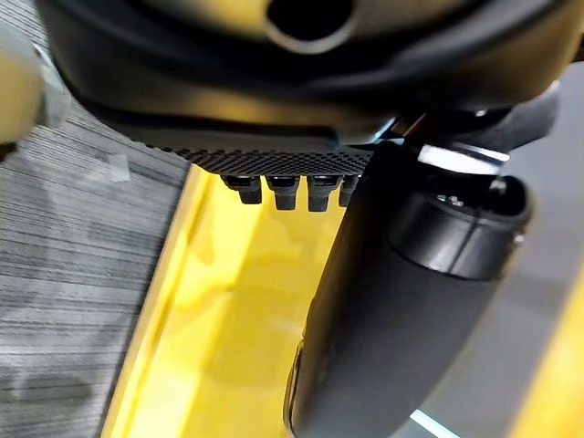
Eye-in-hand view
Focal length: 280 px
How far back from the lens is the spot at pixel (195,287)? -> 37.6 centimetres
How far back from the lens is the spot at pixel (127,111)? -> 5.0 centimetres
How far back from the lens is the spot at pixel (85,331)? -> 46.5 centimetres
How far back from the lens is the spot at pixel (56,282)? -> 42.5 centimetres
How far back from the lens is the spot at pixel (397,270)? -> 5.3 centimetres
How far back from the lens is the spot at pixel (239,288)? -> 41.9 centimetres
